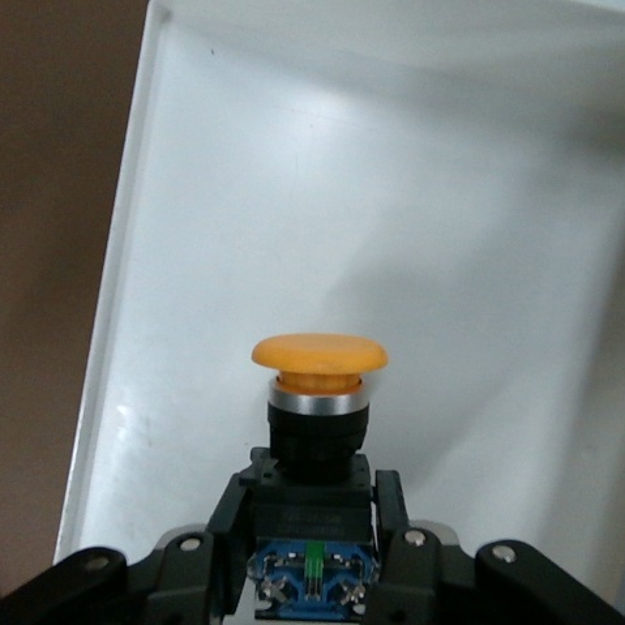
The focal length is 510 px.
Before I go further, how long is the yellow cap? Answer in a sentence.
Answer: I'd say 4 centimeters.
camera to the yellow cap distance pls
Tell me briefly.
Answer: About 14 centimeters from the camera.
